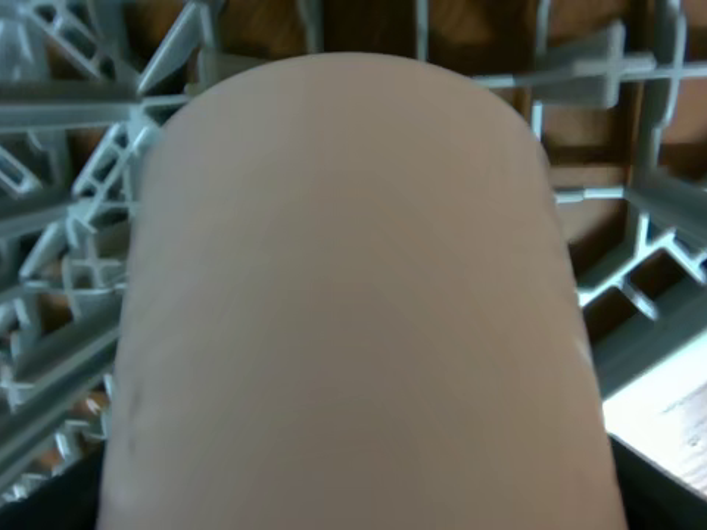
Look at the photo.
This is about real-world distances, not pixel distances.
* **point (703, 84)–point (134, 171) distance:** 20.7 cm
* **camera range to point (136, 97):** 17.6 cm
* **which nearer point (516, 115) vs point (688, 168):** Point (516, 115)
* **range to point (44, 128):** 14.4 cm
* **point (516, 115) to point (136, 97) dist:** 14.6 cm
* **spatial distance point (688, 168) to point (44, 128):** 21.2 cm
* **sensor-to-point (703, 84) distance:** 15.5 cm
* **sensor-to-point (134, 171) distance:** 18.9 cm
